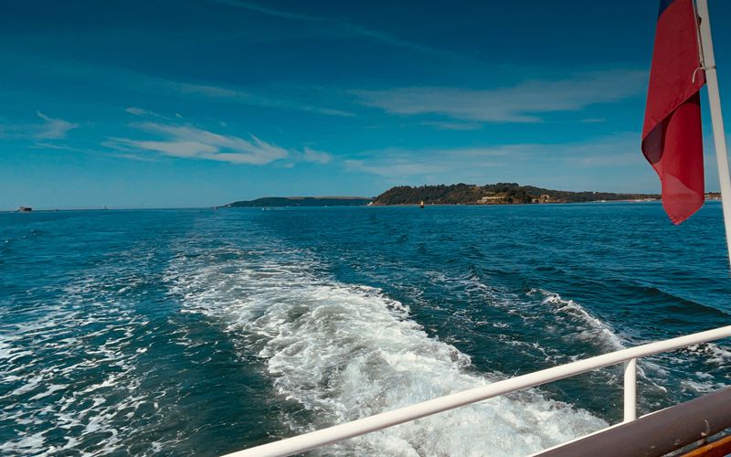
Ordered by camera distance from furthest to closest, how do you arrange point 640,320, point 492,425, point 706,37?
1. point 640,320
2. point 492,425
3. point 706,37

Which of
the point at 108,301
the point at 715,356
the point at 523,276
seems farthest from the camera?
the point at 523,276

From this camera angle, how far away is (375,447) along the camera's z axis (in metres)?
5.32

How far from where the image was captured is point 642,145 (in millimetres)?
3043

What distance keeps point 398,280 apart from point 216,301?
801 centimetres

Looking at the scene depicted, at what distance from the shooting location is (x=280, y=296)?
14.4 m

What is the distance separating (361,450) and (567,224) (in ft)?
199

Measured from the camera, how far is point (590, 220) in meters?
66.2

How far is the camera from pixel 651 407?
20.8 ft

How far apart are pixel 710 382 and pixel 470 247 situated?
74.7ft

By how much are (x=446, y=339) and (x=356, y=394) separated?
3.51 metres

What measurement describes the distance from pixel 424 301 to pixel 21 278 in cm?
2197

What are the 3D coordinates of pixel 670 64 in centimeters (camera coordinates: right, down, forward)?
(232, -125, 280)

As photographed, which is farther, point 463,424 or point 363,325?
point 363,325

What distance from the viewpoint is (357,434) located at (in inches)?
60.7

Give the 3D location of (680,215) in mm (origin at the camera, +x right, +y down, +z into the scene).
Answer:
(2454, -103, 2865)

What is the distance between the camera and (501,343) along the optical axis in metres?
9.33

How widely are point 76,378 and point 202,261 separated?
52.6ft

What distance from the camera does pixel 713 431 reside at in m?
1.94

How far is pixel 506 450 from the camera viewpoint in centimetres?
520

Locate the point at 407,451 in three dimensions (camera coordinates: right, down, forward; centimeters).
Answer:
(59, 315, 521)

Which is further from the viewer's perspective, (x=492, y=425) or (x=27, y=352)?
(x=27, y=352)

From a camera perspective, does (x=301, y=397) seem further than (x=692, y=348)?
No
